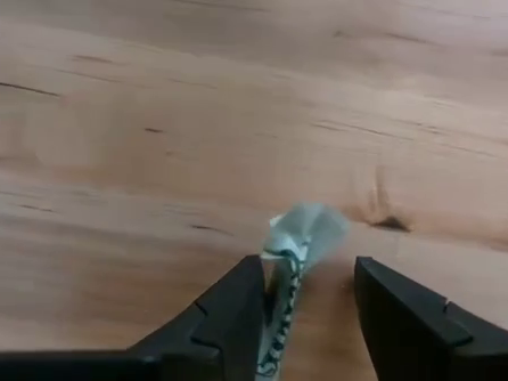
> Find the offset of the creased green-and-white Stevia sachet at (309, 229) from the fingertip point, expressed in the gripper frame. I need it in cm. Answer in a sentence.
Seen from the gripper's frame, the fingertips reach the creased green-and-white Stevia sachet at (309, 229) by moving 0.1 cm to the left, 0.9 cm up and 0.7 cm forward.
